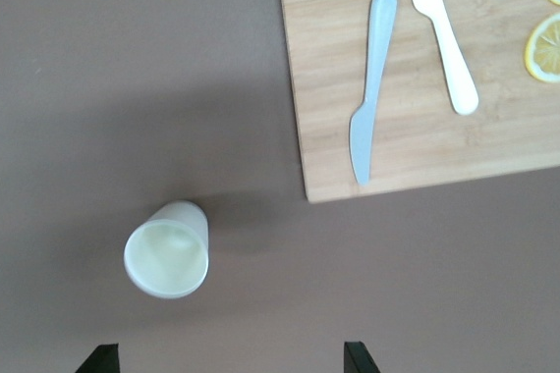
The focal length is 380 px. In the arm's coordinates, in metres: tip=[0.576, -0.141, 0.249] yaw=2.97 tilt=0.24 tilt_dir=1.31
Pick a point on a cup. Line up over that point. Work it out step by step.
Cup: pixel (166, 253)
Where the gripper would land: (248, 183)
Offset right in the picture ~ -0.087 m
Offset up in the picture ~ -0.068 m
Picture right, in the arm's axes = (cos(yaw), sin(yaw)) = (cos(2.97), sin(2.97)) = (-0.985, 0.171)
Picture up, in the arm's axes = (-sin(yaw), cos(yaw)) = (-0.171, -0.985)
Move = offset right * picture right + offset up * picture up = -0.087 * (-0.985, 0.171) + (-0.068) * (-0.171, -0.985) = (0.097, 0.052) m
Goal = tip + move = (0.576, -0.141) + (0.097, 0.052) = (0.673, -0.089) m
Length of the move = sqrt(0.097**2 + 0.052**2) = 0.110 m
Lined up already (within 0.02 m)? 0.110 >= 0.02, so no
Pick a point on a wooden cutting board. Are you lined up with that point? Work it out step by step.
Wooden cutting board: pixel (425, 145)
Where the gripper would land: (248, 183)
Offset right in the picture ~ 0.179 m
Offset up in the picture ~ 0.040 m
Picture right, in the arm's axes = (cos(yaw), sin(yaw)) = (cos(2.97), sin(2.97)) = (-0.985, 0.171)
Picture up, in the arm's axes = (-sin(yaw), cos(yaw)) = (-0.171, -0.985)
Move = offset right * picture right + offset up * picture up = 0.179 * (-0.985, 0.171) + 0.040 * (-0.171, -0.985) = (-0.183, -0.009) m
Goal = tip + move = (0.576, -0.141) + (-0.183, -0.009) = (0.393, -0.150) m
Length of the move = sqrt((-0.183)**2 + (-0.009)**2) = 0.183 m
Lined up (within 0.02 m)? 0.183 >= 0.02, so no
